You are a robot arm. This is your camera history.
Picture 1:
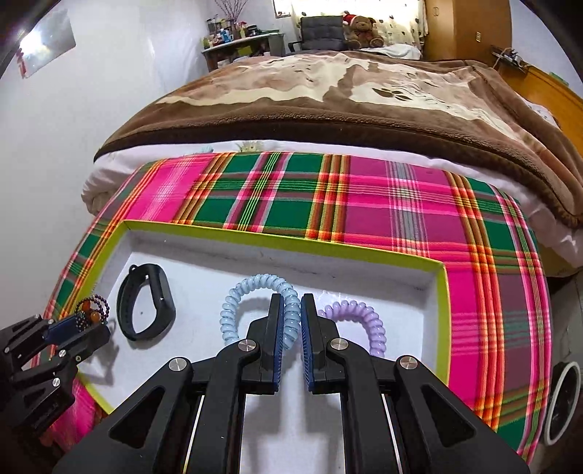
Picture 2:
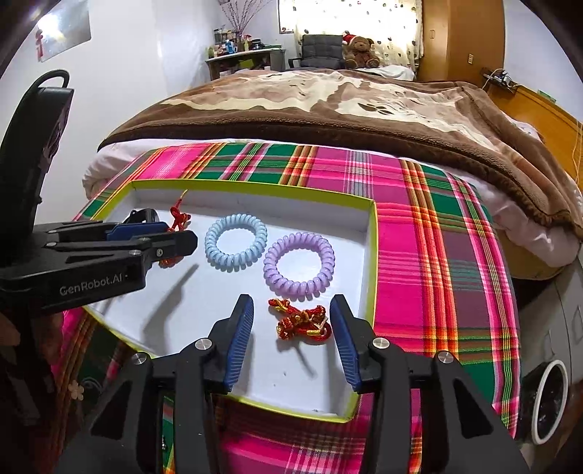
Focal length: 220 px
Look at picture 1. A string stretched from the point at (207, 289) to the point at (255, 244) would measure five centimetres.
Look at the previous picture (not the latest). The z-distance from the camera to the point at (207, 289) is sixteen centimetres.
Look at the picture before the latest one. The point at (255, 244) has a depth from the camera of fifteen centimetres.
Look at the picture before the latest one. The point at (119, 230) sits eighteen centimetres from the camera.
